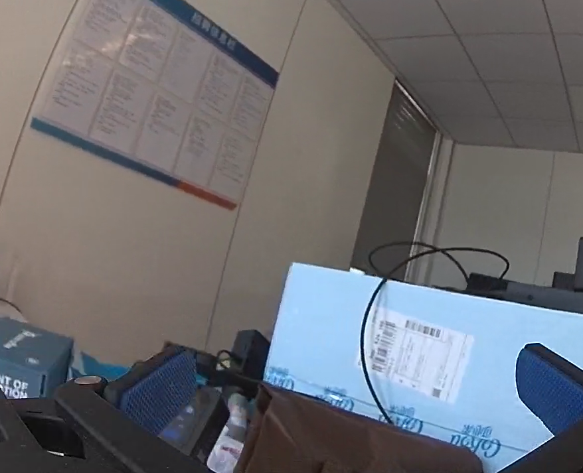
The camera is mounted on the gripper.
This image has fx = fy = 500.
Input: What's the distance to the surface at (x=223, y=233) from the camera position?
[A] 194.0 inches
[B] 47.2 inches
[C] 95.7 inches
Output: C
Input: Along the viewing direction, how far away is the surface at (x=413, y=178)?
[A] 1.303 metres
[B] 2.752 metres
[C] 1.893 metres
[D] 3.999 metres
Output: D
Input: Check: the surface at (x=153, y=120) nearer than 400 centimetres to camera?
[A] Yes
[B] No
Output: A
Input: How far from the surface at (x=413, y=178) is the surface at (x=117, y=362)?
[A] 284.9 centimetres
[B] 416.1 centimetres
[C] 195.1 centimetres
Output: A
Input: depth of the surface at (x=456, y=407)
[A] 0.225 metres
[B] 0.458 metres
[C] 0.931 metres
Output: B
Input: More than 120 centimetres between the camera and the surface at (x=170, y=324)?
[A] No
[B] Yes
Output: B
